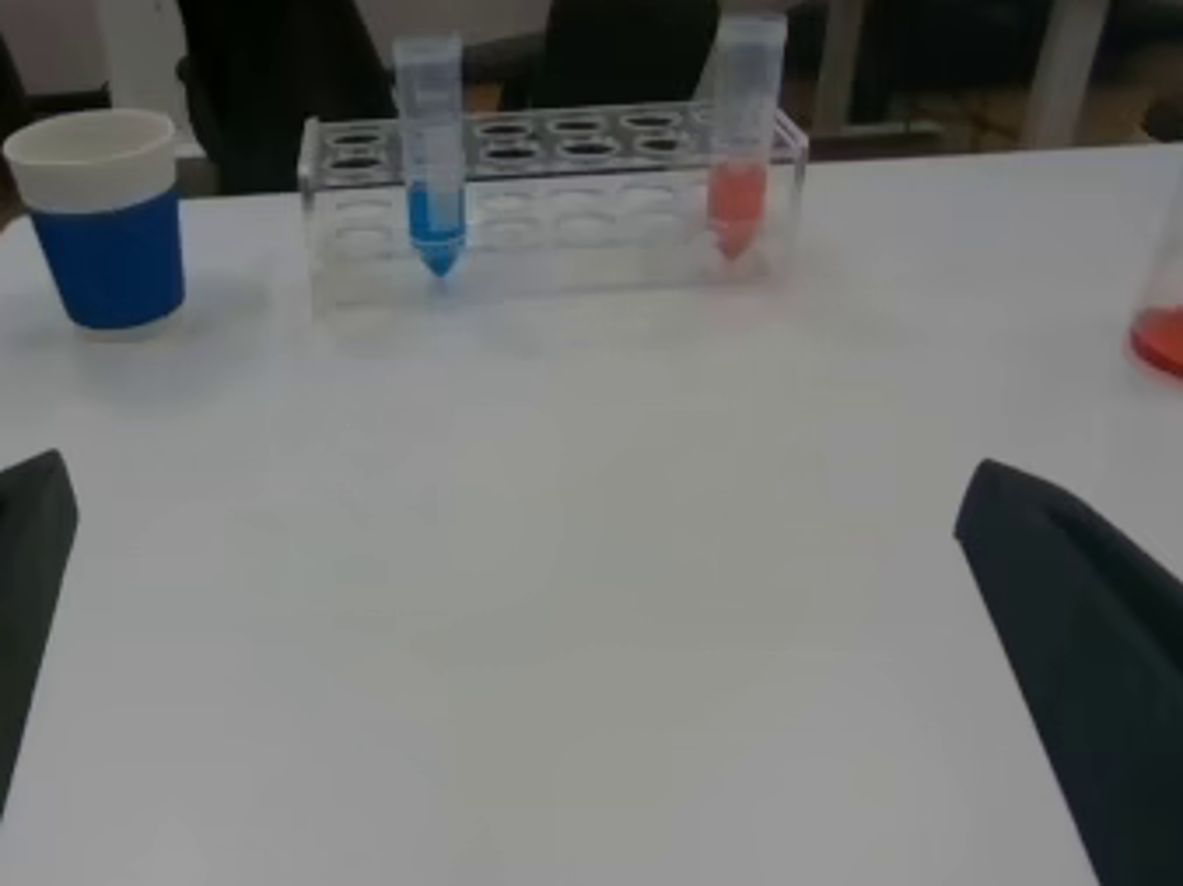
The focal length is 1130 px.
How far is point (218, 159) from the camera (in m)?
1.379
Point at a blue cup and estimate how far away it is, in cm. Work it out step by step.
Position in the image: (117, 274)
Edges: (87, 115), (102, 328)
Apparent span = √((102 − 87)² + (328 − 115)²) = 214 px
Physical span ≈ 10.2 cm
Distance = focal length × physical span ÷ apparent span = 1130 × 10.2 ÷ 214 = 53.9 cm
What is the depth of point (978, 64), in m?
3.070
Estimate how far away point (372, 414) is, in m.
0.481
